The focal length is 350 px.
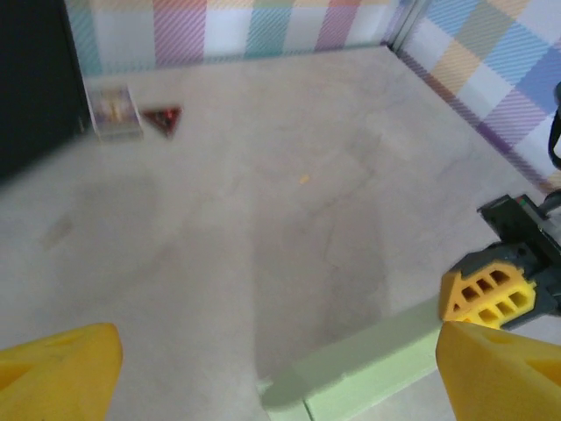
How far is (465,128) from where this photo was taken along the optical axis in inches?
27.38

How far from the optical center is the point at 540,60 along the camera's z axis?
64.8 cm

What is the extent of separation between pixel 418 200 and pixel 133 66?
51.1cm

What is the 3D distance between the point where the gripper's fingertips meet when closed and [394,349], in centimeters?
19.3

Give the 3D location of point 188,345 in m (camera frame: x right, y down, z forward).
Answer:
(-0.085, 0.130, 0.333)

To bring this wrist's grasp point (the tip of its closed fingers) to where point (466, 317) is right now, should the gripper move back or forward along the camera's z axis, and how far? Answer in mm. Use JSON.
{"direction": "forward", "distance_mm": 159}

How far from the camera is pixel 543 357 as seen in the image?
0.071 meters

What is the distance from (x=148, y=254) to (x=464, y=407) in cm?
34.8

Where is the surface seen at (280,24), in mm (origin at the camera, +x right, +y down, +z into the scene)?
(9, -359, 655)

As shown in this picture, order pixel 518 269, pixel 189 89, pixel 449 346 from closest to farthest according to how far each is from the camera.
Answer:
pixel 449 346 → pixel 518 269 → pixel 189 89

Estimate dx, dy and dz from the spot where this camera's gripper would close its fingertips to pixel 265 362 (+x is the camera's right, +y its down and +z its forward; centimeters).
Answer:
(-1.1, 11.5, 24.9)

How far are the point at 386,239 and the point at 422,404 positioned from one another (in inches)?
7.88

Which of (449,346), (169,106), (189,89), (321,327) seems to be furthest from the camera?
(189,89)

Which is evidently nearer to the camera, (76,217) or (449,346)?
(449,346)

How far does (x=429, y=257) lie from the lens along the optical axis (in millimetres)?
473

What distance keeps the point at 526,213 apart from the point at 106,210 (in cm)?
40.2

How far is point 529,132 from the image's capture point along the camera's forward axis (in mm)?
694

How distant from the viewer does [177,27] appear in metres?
0.557

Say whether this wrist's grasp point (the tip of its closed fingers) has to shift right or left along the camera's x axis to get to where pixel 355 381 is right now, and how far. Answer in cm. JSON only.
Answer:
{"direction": "right", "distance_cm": 5.5}

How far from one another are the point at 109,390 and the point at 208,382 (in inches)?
10.13

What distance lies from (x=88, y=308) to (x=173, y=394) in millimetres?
116

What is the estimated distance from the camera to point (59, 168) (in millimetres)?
410

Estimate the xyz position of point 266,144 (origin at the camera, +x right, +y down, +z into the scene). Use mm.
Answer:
(-14, -102, 523)

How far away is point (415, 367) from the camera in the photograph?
0.260m

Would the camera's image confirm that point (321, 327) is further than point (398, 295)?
No

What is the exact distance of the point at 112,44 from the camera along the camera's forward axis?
0.524 metres
